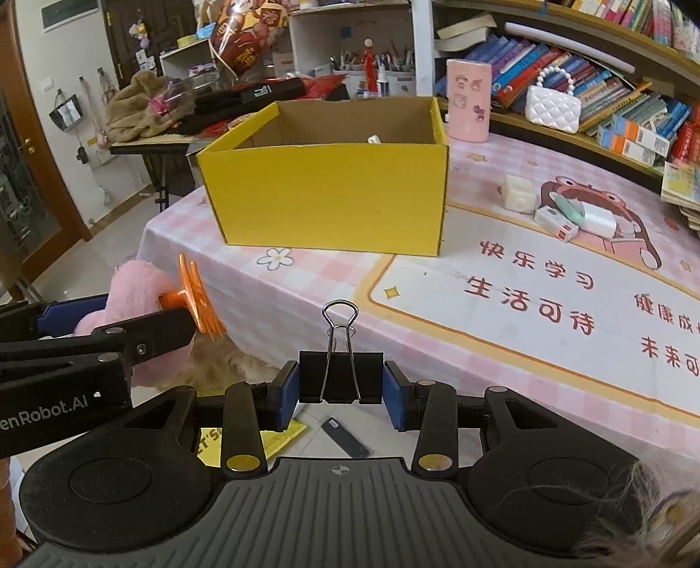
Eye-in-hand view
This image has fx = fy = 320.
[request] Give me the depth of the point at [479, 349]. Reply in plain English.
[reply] The point at [479, 349] is at a depth of 0.239m.
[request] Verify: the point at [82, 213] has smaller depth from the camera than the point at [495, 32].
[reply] No
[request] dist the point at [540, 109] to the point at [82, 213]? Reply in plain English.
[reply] The point at [540, 109] and the point at [82, 213] sit about 2.775m from each other.
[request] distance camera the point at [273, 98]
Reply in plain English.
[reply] The camera is separated from the point at [273, 98] by 0.689m.
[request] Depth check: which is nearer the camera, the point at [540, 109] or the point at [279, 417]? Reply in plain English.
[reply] Between the point at [540, 109] and the point at [279, 417], the one that comes first in depth is the point at [279, 417].
